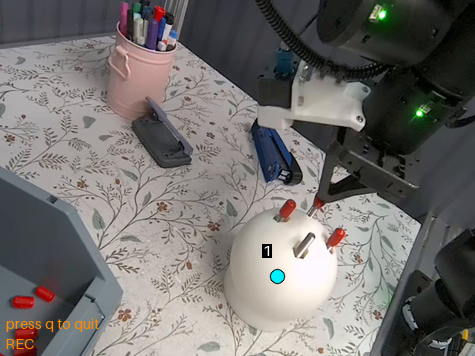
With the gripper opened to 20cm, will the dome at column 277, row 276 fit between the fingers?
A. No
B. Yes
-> B. Yes
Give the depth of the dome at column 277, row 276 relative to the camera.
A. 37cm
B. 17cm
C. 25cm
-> A. 37cm
